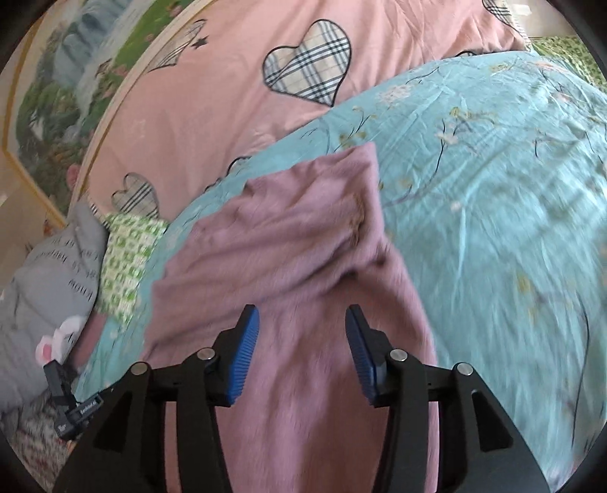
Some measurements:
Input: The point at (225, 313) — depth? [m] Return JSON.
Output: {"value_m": 0.263}
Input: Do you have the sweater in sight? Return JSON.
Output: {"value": true}
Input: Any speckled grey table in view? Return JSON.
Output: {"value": false}
